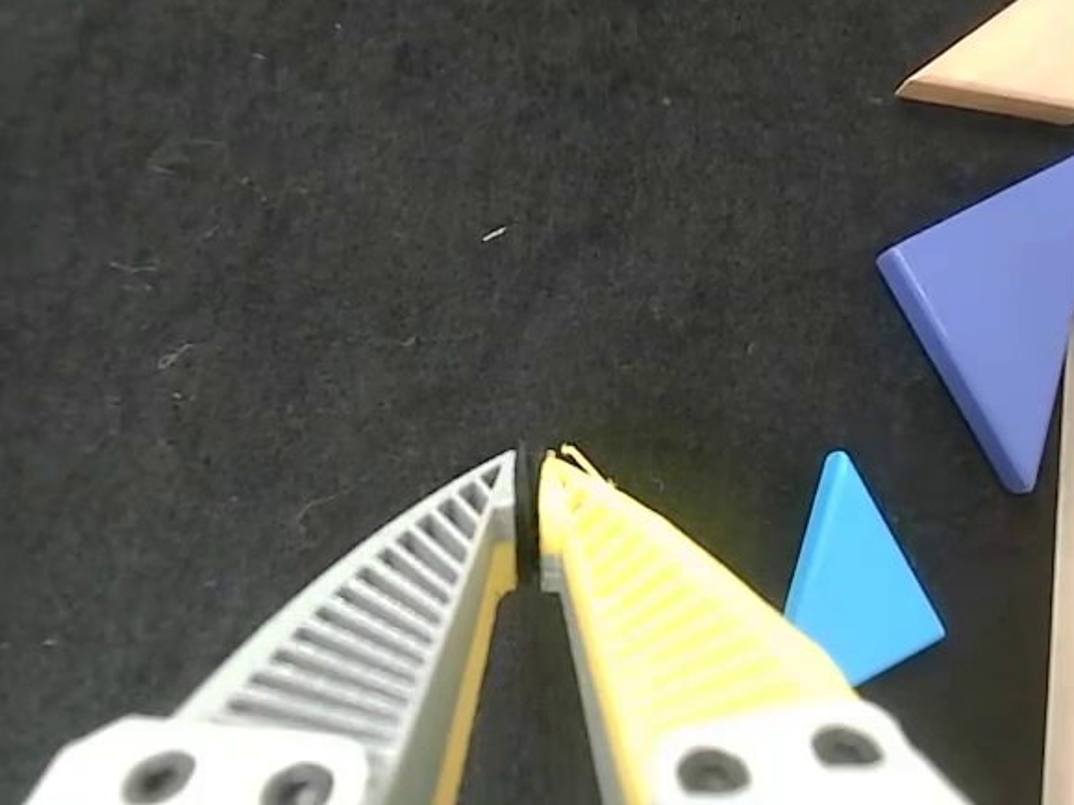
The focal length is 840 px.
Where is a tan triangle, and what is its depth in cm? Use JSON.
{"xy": [1028, 56], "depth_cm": 15.6}
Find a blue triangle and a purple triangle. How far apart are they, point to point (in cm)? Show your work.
Blue triangle: at (856, 572), depth ~ 13.9 cm
Purple triangle: at (1010, 297), depth ~ 14.8 cm
Difference across the image ~ 5.5 cm
Depth difference = 14.8 - 13.9 = 0.9 cm
Straight-line distance = sqrt(difference across the image**2 + depth difference**2) = sqrt(5.5**2 + 0.9**2) = 5.6 cm
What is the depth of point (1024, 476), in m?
0.14
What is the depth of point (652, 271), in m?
0.16
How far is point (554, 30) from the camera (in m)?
0.16
